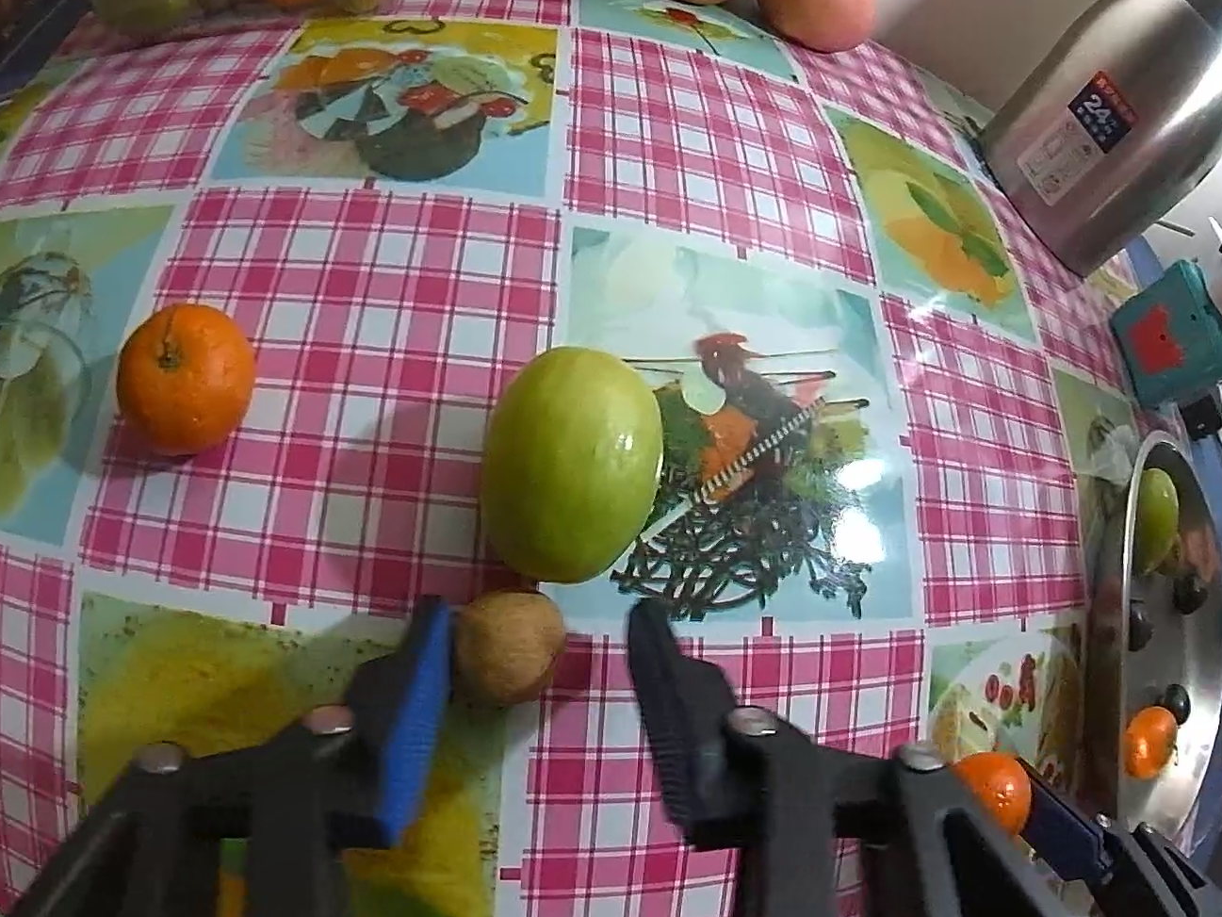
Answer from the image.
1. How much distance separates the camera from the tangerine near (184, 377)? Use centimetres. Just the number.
11.1
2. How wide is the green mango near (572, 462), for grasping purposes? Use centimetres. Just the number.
3.6
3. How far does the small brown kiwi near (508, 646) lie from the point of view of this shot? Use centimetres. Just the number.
11.1
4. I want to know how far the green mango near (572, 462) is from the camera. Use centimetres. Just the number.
10.9
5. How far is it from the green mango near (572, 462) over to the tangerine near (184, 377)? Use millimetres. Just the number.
87
